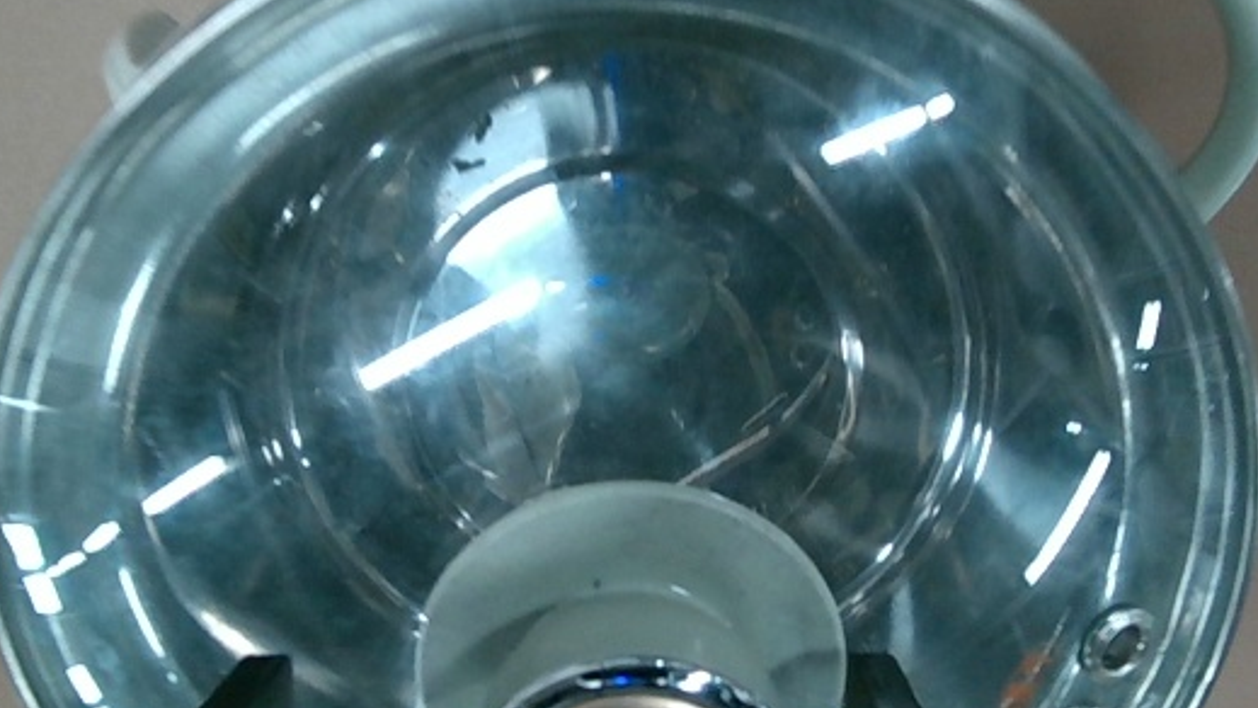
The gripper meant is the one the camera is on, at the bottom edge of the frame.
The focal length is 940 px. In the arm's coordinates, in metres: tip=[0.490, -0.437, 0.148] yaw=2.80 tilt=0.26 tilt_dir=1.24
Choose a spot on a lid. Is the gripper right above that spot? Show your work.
Lid: at (835, 122)
Going straight down, the gripper lands at: (571, 676)
Offset right in the picture ≈ 0.050 m
Offset up in the picture ≈ 0.088 m
Picture right, in the arm's axes = (cos(yaw), sin(yaw)) = (cos(2.80), sin(2.80)) = (-0.942, 0.335)
Picture up, in the arm's axes = (-sin(yaw), cos(yaw)) = (-0.335, -0.942)
Move = offset right · picture right + offset up · picture up = 0.050 · (-0.942, 0.335) + 0.088 · (-0.335, -0.942) = (-0.077, -0.066) m
Goal = tip + move = (0.490, -0.437) + (-0.077, -0.066) = (0.413, -0.503) m
Distance to move = √((-0.077)² + (-0.066)²) = 0.101 m
Lined up (within 0.02 m)? 0.101 ≥ 0.02, so no
